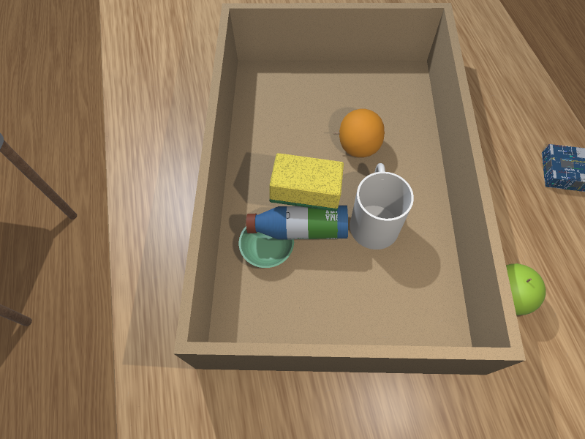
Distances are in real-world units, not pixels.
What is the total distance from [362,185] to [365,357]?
0.244m

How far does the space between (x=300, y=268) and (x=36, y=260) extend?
1194 millimetres

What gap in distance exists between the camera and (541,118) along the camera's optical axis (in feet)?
2.620

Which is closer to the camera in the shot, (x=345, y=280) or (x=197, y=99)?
(x=345, y=280)

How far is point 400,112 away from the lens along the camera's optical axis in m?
0.808

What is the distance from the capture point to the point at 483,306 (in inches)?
22.82

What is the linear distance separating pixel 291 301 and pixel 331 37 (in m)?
0.496

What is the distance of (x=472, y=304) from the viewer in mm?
620

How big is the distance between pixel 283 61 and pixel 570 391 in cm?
72.6

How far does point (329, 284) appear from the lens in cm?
66.2

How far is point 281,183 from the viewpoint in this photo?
1.996 feet

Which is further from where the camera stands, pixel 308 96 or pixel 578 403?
pixel 308 96

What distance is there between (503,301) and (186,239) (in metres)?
0.463

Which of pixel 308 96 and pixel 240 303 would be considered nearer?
pixel 240 303

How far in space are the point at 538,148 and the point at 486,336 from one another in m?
0.386

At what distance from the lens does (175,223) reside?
2.351 ft

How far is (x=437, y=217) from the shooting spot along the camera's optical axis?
709 millimetres

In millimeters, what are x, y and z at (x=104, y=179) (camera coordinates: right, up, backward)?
(-692, 147, -1624)

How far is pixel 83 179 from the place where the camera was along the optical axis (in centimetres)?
162.6

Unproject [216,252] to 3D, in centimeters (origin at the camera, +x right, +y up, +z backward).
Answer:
(-11.7, -5.1, -67.6)

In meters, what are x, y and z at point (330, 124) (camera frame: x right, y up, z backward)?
(0.068, 0.173, -0.799)
